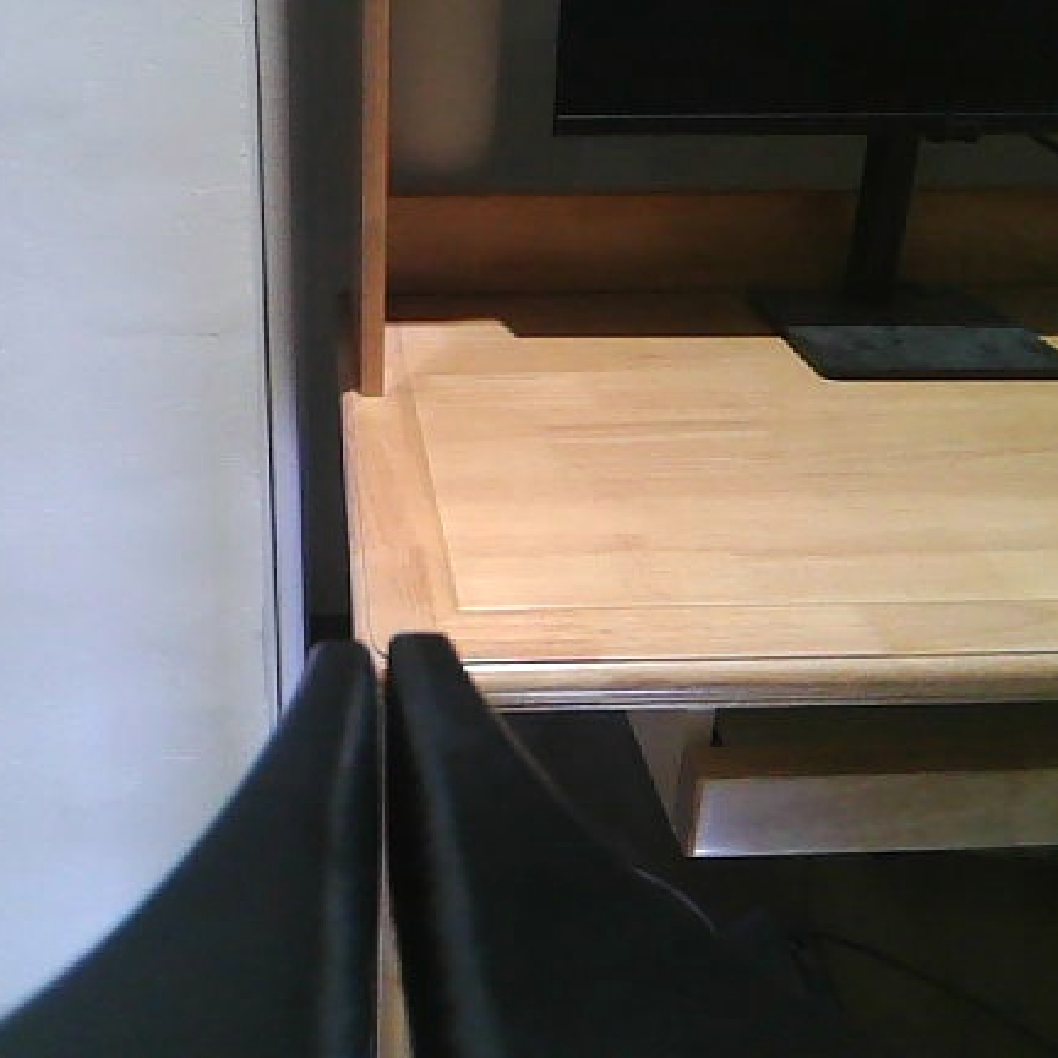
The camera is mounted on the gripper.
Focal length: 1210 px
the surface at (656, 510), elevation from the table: 0.000 m
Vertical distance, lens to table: 0.301 m
